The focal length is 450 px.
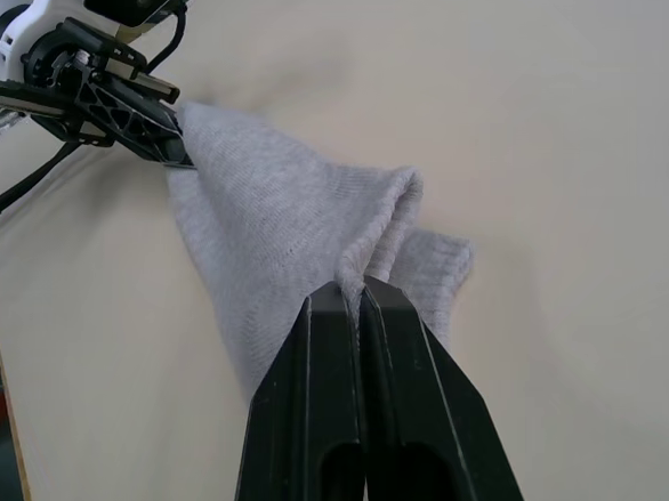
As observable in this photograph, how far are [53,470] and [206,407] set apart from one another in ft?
0.235

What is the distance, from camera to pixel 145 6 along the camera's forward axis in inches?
9.06

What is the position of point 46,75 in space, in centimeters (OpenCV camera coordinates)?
(-14.7, -8.9, 22.2)

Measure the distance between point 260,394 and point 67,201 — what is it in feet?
1.018

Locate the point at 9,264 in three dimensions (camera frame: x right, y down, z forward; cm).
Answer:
(-21.4, 0.9, 28.8)

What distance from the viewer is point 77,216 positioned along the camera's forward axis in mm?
294

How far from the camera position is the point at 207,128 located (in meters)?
0.211

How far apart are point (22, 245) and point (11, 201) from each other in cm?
5.1

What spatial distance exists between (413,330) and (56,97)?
9.06 inches

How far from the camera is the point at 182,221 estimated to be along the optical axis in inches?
8.52

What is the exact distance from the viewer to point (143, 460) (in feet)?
0.501

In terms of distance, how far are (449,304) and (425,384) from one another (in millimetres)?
73

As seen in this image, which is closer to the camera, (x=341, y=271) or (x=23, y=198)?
(x=341, y=271)

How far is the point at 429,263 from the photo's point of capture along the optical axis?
0.447 ft

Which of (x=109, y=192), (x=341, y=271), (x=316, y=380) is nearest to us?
(x=316, y=380)

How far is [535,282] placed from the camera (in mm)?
138

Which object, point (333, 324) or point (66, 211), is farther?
point (66, 211)

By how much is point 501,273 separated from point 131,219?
21.3 cm

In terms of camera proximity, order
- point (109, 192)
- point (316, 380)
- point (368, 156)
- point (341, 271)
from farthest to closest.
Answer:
1. point (109, 192)
2. point (368, 156)
3. point (341, 271)
4. point (316, 380)

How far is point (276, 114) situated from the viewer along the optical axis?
27.8cm

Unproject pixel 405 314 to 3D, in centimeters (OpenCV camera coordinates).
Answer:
(1.2, 1.1, 7.6)

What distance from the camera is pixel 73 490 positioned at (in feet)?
0.516

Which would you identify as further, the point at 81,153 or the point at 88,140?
the point at 81,153
